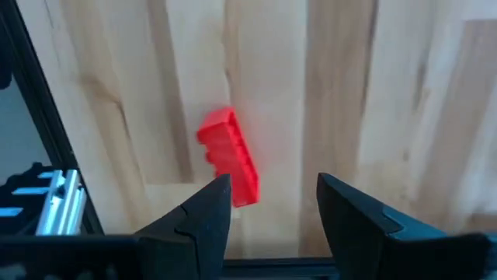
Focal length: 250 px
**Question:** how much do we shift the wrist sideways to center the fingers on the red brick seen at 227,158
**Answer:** left: 1 in

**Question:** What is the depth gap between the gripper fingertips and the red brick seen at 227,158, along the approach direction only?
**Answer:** about 2 in

